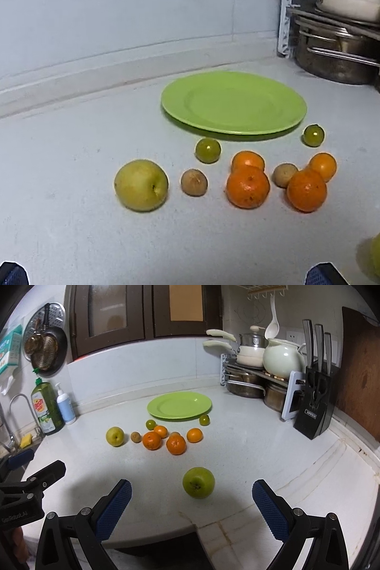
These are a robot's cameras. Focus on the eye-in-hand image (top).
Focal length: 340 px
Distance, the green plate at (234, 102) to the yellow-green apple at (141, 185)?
10.9 in
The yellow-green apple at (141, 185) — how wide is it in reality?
2.0 in
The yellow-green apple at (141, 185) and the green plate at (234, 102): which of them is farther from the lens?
the green plate
